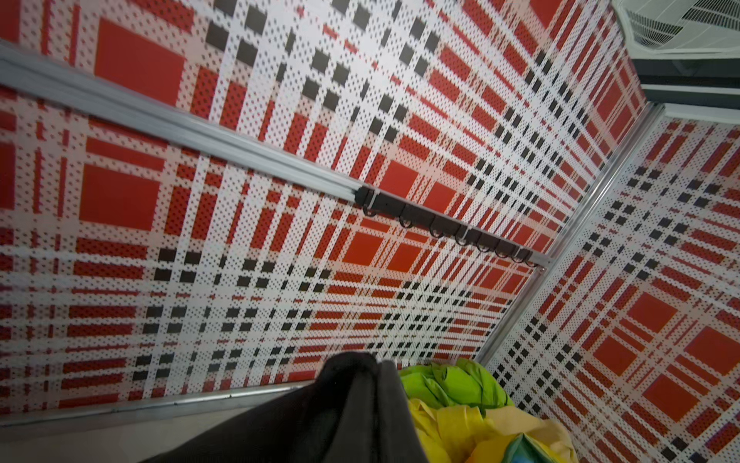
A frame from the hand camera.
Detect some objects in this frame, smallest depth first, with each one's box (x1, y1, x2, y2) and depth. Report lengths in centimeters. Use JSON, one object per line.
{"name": "black hook rack", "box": [355, 186, 538, 267], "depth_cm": 42.8}
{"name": "yellow fabric bag", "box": [409, 399, 578, 463], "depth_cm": 53.3}
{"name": "green fabric bag", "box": [457, 358, 513, 408], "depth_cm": 70.6}
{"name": "green fabric bag", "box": [432, 363, 482, 404], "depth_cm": 71.3}

